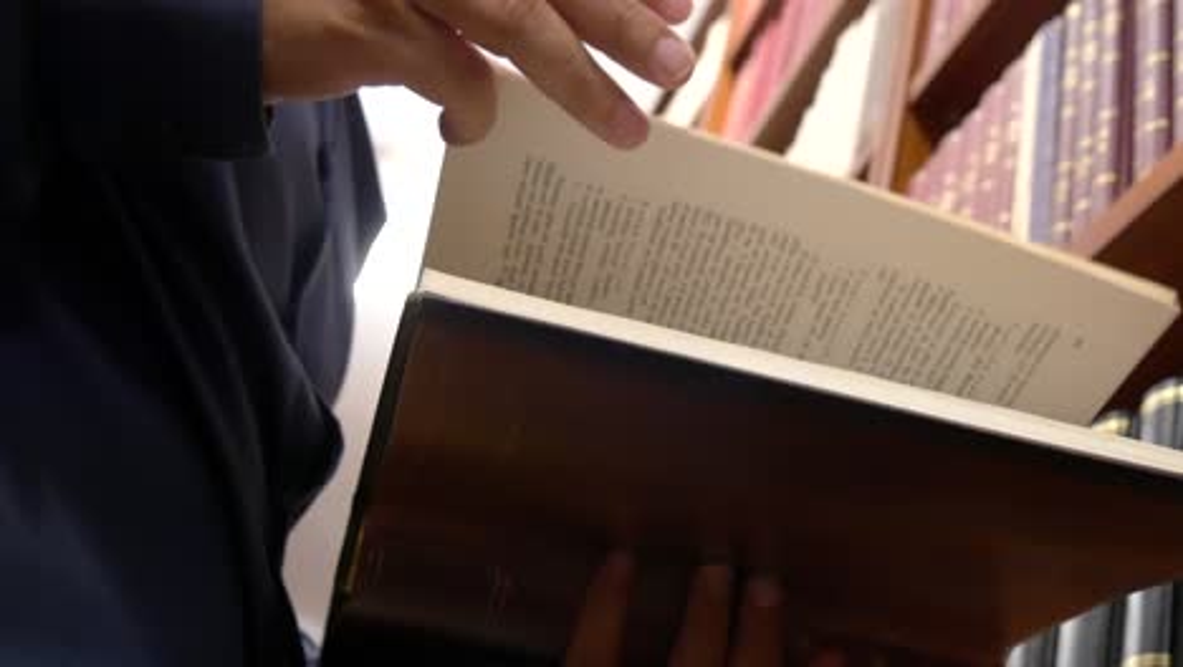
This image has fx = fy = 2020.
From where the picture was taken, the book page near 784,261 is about 63.7 cm away.
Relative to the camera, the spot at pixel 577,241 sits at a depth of 63.4 cm.
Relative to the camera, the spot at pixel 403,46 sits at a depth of 59.1 cm.
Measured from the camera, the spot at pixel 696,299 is 64.4 cm away.
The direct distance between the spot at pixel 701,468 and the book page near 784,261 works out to 8.3 cm.
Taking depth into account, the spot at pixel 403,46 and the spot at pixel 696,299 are 12.6 cm apart.
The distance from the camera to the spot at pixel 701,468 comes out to 59.0 cm.
